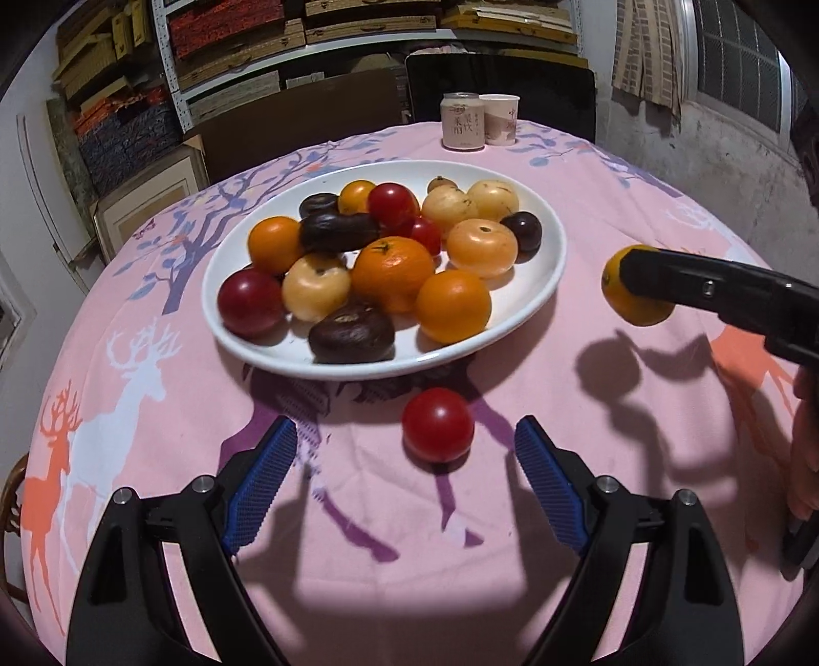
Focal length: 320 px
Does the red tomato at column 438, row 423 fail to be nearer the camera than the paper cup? no
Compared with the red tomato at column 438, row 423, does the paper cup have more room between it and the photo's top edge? no
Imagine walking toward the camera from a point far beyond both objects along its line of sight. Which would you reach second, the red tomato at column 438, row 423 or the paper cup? the red tomato
